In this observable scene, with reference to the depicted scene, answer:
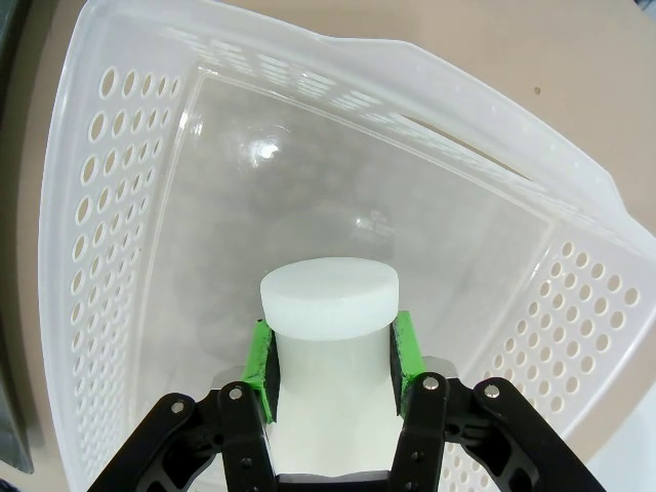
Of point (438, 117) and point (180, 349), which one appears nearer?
point (438, 117)

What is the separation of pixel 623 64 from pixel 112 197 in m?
0.253

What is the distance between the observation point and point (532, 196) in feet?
0.496

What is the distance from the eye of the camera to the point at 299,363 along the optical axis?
12.8 centimetres

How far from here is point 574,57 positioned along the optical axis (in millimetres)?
138

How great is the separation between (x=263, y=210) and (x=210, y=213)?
23mm

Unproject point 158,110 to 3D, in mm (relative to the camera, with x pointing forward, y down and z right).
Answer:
(113, -50, -59)

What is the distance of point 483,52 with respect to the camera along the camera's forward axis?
0.137 m

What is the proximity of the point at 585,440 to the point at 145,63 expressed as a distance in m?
0.442

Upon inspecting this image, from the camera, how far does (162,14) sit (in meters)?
0.066

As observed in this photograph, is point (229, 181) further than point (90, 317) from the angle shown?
Yes

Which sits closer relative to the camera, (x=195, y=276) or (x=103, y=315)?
(x=103, y=315)

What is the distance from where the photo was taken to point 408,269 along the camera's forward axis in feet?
0.572

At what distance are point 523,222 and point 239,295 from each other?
0.145 meters

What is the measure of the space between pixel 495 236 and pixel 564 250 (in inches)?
1.59

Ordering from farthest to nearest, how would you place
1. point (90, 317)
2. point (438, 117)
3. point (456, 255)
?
point (456, 255), point (90, 317), point (438, 117)

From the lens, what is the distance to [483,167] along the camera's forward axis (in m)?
0.140

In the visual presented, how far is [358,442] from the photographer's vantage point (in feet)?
0.435

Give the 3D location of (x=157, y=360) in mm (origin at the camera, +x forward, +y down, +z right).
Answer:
(183, 58, -94)

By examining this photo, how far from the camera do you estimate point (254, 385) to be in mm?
106

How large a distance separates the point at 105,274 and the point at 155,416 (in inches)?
2.33

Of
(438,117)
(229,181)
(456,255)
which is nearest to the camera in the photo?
(438,117)

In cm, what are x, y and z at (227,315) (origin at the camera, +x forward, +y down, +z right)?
(17.5, 2.9, -5.0)
